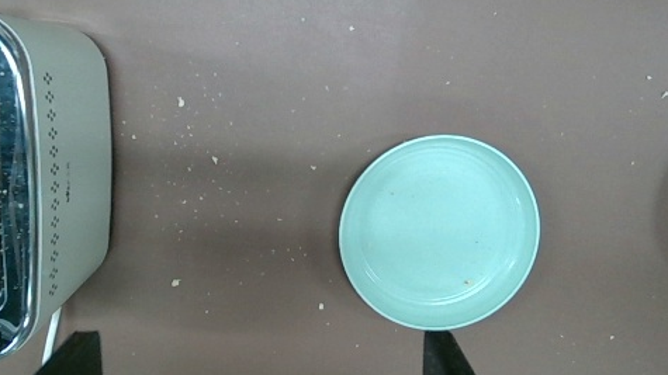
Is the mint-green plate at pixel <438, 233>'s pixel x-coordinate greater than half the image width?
yes
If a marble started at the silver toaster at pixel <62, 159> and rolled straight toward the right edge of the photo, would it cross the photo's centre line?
yes
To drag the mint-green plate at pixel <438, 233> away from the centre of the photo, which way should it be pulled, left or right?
right
